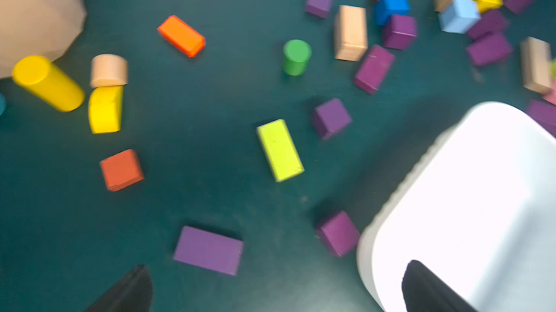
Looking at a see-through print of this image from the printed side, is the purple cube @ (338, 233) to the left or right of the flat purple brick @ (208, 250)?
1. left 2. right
2.
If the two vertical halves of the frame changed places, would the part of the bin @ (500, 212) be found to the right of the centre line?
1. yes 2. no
2.
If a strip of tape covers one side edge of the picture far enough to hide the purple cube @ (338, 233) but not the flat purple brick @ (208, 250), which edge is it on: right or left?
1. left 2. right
2.
